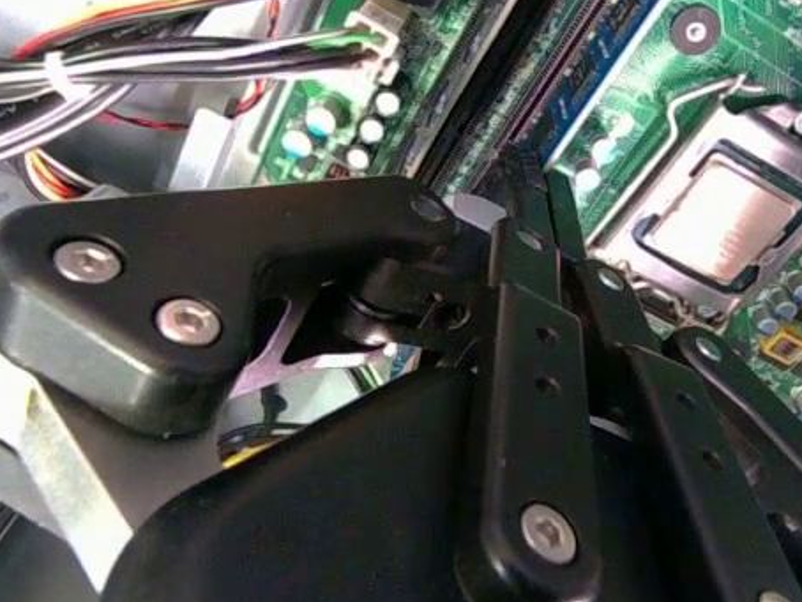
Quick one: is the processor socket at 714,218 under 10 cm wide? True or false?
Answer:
True.
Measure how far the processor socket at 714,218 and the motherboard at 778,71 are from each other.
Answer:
~4.1 cm.
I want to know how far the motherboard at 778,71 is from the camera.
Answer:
~17.3 cm.
